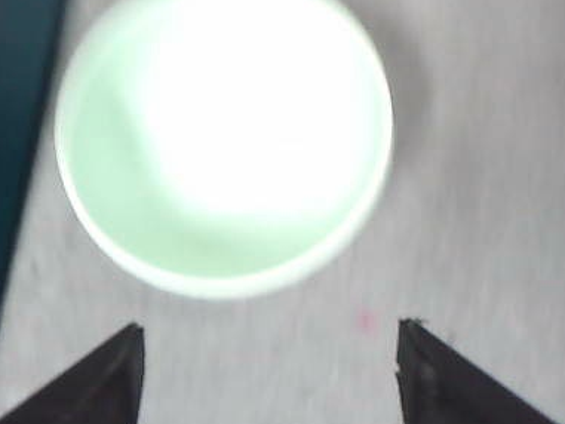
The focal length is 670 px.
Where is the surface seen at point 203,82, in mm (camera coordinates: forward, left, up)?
(323, 38, 63)

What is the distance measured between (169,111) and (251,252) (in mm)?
88

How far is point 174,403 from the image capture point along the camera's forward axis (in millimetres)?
303

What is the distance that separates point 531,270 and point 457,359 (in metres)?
0.204

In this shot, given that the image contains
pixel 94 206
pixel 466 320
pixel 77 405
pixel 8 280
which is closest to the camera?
pixel 77 405

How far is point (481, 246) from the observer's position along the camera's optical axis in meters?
0.300

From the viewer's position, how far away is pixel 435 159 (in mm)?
308

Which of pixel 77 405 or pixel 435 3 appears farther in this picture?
pixel 435 3

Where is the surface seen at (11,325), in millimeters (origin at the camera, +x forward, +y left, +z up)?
(315, 127, -53)

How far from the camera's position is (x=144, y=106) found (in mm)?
311

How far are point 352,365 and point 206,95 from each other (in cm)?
14.4

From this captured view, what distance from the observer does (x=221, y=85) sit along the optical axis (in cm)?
32.2

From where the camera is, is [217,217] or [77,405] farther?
[217,217]

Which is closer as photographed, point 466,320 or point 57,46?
point 466,320

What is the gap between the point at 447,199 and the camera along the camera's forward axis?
0.305 m

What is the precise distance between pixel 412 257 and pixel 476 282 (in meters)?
0.029

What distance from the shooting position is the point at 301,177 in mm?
312

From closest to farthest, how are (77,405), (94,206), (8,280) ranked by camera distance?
1. (77,405)
2. (94,206)
3. (8,280)

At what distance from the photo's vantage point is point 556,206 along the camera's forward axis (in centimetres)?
29.9

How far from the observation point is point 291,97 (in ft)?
1.032

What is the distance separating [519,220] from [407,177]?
2.06 inches

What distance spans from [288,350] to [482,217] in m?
0.105

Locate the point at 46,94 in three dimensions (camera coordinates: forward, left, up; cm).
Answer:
(33.0, 11.7, 5.9)
